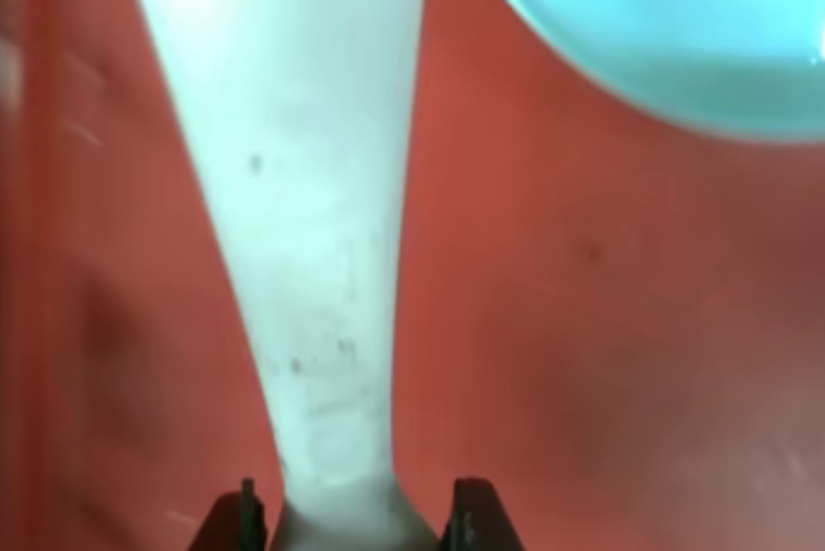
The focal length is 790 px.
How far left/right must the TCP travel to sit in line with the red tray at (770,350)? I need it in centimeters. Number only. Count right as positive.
11.3
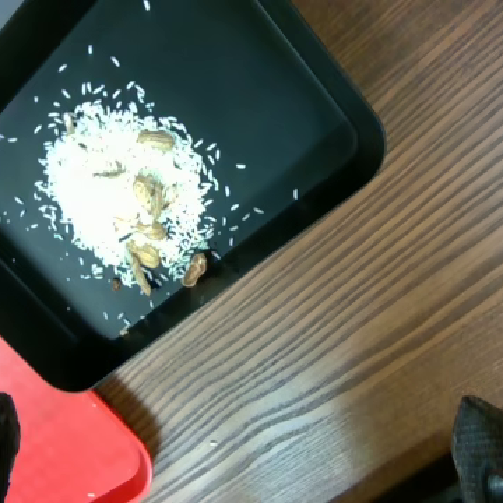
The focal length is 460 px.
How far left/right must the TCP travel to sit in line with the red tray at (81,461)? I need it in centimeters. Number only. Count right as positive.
-13.1
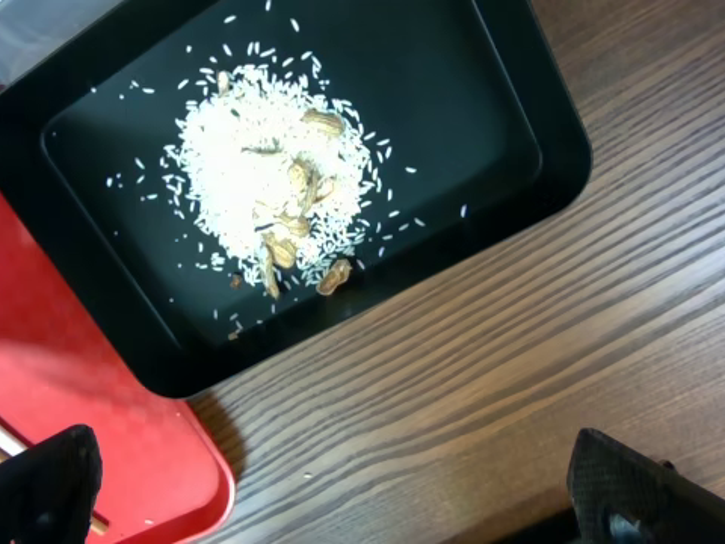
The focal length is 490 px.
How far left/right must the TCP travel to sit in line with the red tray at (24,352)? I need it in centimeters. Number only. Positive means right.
-20.9
